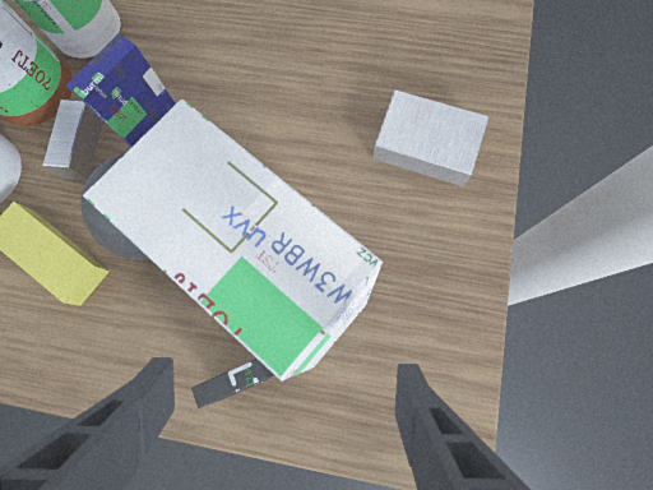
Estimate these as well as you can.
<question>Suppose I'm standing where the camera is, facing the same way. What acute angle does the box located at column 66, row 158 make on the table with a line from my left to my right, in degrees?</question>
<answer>84</answer>
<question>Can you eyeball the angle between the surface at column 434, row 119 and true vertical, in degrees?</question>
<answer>90</answer>
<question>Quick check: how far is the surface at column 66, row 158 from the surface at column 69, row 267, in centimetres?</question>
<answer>7.4</answer>
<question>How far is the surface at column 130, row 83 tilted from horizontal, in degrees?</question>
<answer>90</answer>
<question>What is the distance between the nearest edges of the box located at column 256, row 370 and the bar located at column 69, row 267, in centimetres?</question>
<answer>10.8</answer>
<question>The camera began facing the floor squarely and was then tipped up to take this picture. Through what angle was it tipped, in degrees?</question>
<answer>14</answer>
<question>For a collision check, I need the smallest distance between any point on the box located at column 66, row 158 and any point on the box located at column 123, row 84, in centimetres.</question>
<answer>2.3</answer>
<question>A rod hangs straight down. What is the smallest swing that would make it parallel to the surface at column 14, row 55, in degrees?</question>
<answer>0</answer>
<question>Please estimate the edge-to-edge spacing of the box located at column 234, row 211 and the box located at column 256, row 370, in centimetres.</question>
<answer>1.1</answer>
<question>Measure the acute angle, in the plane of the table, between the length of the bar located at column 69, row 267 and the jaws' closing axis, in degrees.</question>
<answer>35</answer>
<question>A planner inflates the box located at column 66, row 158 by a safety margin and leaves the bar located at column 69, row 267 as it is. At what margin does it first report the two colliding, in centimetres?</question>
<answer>3.1</answer>
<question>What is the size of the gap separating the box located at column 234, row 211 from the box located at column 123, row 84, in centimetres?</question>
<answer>9.4</answer>
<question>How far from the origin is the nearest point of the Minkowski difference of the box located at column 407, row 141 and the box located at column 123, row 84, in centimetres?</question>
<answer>14.7</answer>
